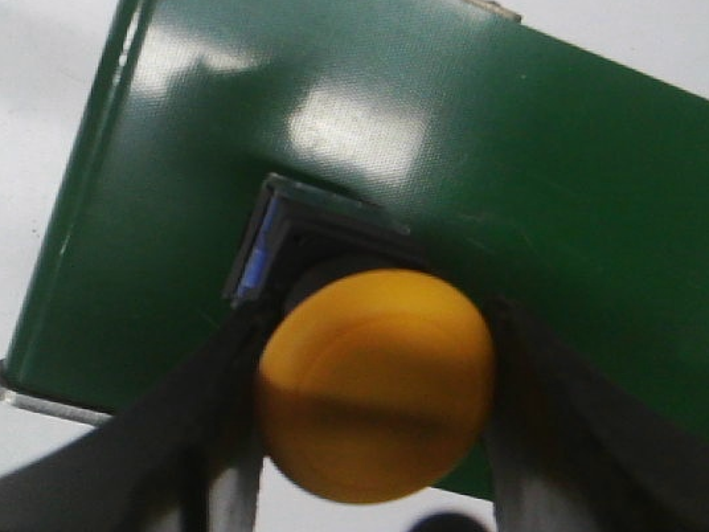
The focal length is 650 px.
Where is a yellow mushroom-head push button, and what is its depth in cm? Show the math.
Location: (373, 387)
Edges: (255, 386), (492, 386)
Apparent span = 492 - 255 = 237 px
Actual span ≈ 3.9 cm
Depth = focal length × actual span / apparent span = 650 × 3.9 / 237 = 10.7 cm
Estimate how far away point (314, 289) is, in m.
0.124
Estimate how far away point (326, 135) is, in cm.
19.2
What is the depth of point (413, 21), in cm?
19.1
